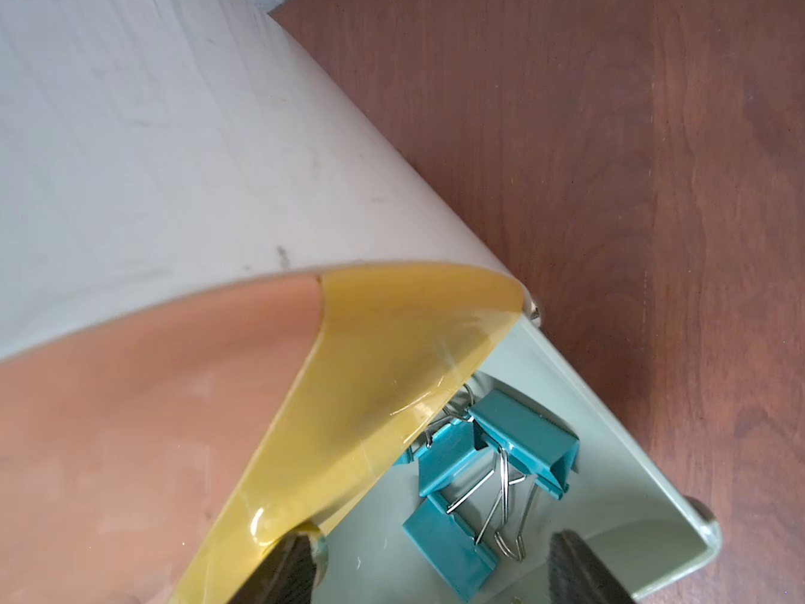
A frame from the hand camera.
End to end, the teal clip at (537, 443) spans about 5.4 cm.
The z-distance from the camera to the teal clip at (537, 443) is 19.2 cm.
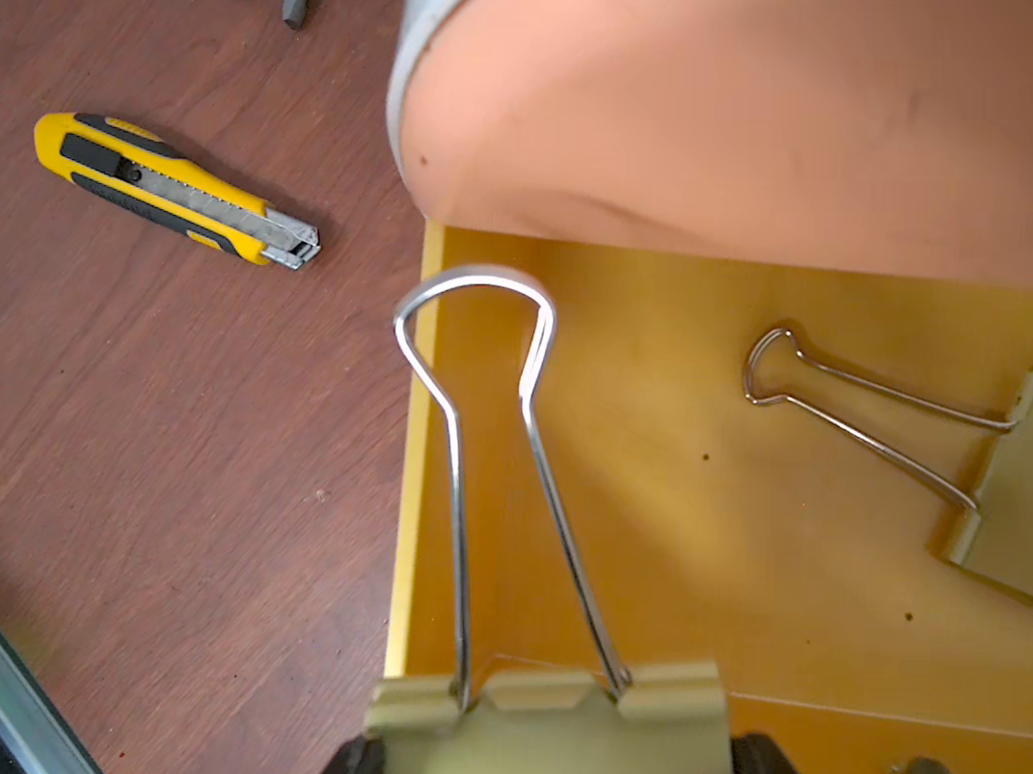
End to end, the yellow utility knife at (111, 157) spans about 14.9 cm.
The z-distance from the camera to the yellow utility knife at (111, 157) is 30.1 cm.
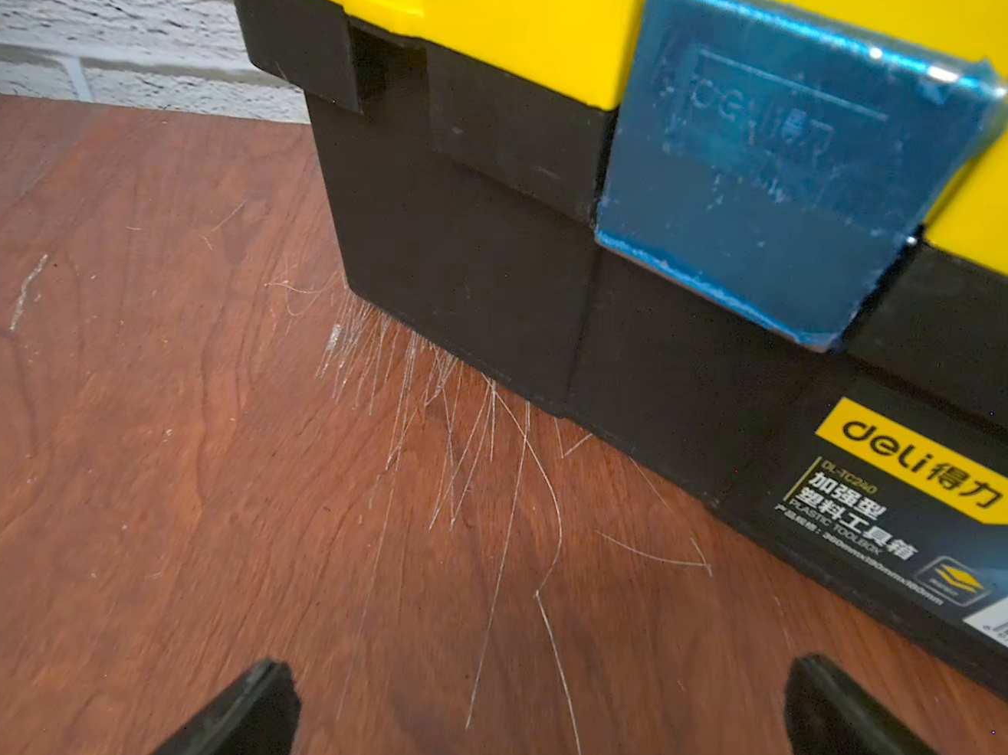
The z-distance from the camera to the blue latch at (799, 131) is 10.1 cm.
